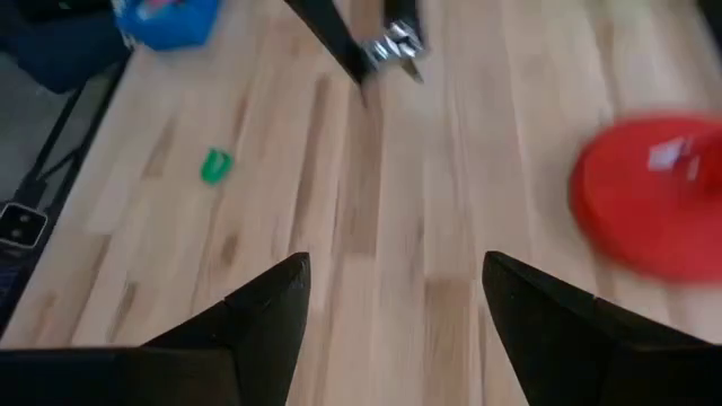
How far into the scene is point (x=78, y=29), counting from the camera? Round it. -> 100 centimeters
How far does point (x=637, y=220) lie from the point of view of this shot? Round it. -> 27 centimeters
is point (x=575, y=386) further away than 5.3 centimeters from cam
Answer yes or no. -> yes
Which has the larger depth value, point (x=63, y=240) or point (x=593, y=268)? -> point (x=63, y=240)
Compute the depth of point (x=558, y=386) in camera coordinates. Round it. -> 7 centimeters
How far from the camera would you say point (x=528, y=226) is? Round it. -> 32 centimeters
